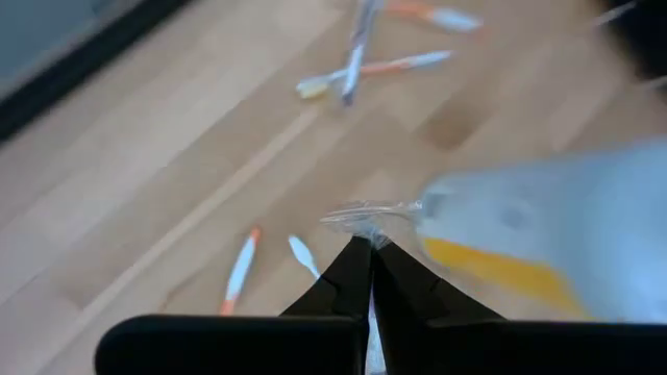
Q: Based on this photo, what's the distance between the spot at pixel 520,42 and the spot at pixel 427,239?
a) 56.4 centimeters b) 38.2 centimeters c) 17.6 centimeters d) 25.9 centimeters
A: d
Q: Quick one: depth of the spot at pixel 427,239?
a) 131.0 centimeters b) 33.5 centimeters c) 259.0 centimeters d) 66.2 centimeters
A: b
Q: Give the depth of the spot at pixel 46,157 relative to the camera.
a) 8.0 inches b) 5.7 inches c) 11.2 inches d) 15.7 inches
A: c
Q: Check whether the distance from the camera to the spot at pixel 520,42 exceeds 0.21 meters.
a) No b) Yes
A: b
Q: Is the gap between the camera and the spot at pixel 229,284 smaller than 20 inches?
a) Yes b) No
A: a
